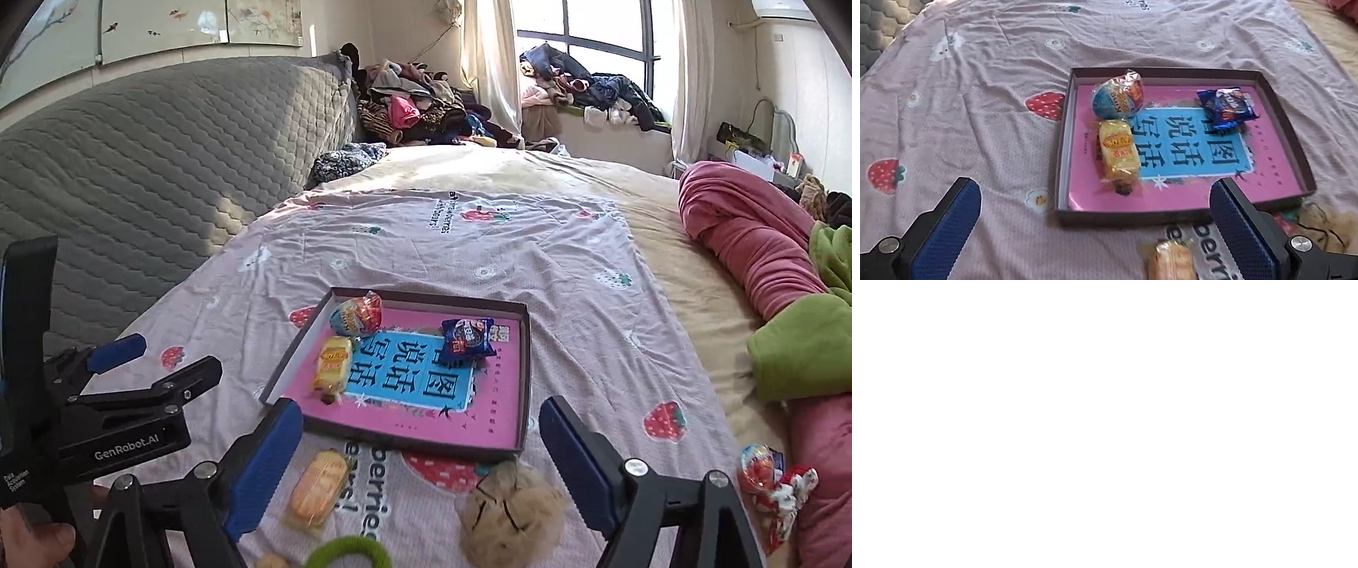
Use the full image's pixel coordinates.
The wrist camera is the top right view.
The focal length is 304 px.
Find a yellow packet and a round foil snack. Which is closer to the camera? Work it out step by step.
Yellow packet: at (1116, 150), depth ≈ 33.8 cm
Round foil snack: at (1118, 94), depth ≈ 37.7 cm
Depths: 33.8 < 37.7
Closer: yellow packet
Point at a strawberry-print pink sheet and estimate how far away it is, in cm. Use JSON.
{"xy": [1005, 65], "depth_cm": 49.9}
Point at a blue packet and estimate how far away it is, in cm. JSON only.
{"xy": [1227, 107], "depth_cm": 38.6}
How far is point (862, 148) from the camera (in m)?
0.34
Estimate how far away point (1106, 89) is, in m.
0.38
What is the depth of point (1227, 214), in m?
0.10
